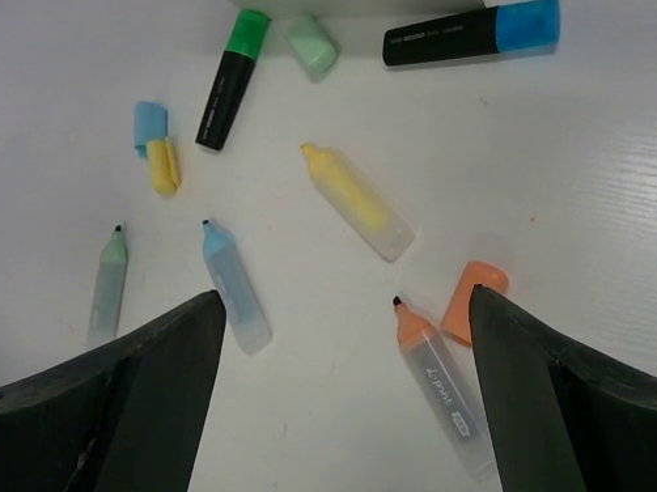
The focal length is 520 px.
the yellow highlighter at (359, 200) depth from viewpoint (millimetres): 315
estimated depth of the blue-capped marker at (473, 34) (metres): 0.294
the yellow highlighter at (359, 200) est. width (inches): 1.1
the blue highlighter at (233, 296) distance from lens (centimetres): 34.8
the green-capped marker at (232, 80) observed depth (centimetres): 37.9
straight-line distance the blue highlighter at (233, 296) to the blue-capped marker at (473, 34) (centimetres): 22.3
